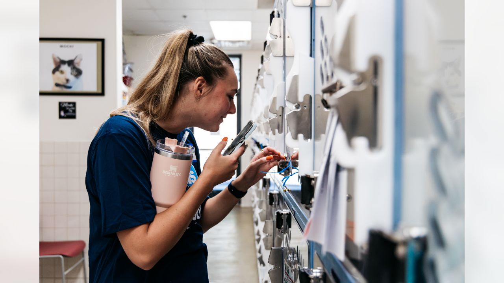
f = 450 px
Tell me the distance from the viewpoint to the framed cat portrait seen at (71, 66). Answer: It's roughly 268.4 centimetres from the lens.
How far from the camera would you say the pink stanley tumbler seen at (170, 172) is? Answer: That's 107.5 centimetres.
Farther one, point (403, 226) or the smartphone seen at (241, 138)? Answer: That would be the smartphone seen at (241, 138).
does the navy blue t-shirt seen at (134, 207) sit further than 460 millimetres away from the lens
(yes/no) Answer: yes
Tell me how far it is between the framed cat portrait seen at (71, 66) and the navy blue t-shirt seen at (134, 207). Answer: 194.2 centimetres
